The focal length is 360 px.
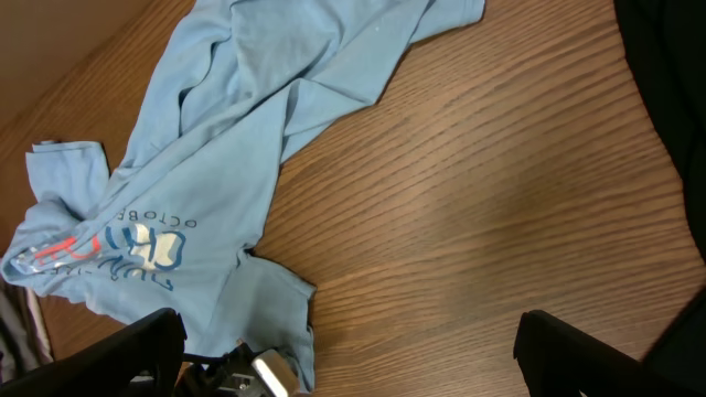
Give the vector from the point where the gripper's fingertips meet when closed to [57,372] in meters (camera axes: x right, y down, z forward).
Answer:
(-0.049, -0.005, -0.035)

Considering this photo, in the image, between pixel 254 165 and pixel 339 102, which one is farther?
pixel 254 165

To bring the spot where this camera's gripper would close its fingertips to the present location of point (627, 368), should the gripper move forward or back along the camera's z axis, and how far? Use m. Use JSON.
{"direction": "back", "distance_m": 0.033}

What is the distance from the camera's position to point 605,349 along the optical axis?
69 mm

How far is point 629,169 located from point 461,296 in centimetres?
17.1

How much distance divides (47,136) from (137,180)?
7.12 inches

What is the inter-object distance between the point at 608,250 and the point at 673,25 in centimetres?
17.0

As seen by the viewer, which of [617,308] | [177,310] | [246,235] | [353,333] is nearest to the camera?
[617,308]

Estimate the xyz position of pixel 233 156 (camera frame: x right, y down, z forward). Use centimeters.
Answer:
(-13.0, -4.6, 39.8)

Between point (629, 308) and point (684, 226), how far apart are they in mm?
76

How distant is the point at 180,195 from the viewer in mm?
431

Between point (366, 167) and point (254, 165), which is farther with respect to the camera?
point (254, 165)

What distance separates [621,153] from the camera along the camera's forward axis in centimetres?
27.9

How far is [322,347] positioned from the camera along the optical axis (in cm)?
39.0

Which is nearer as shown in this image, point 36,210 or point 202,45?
point 202,45

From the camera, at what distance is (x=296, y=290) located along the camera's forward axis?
15.35 inches

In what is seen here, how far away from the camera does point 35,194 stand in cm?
49.7

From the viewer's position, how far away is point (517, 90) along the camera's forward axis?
299 millimetres

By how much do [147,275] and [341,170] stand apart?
30.7 centimetres

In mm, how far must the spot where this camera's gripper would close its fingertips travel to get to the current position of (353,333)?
301

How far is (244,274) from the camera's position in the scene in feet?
1.35

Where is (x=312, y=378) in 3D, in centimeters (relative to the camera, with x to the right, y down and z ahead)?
(-4.1, 20.0, 39.1)

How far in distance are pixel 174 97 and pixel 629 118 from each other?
42.9cm

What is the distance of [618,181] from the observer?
0.924 feet

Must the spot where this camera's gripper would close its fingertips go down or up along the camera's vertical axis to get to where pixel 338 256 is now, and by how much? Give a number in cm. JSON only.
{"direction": "down", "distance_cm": 2.7}

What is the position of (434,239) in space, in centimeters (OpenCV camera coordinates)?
(7.9, 4.0, 33.6)

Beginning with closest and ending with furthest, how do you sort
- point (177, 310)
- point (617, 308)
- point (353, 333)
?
point (617, 308)
point (353, 333)
point (177, 310)
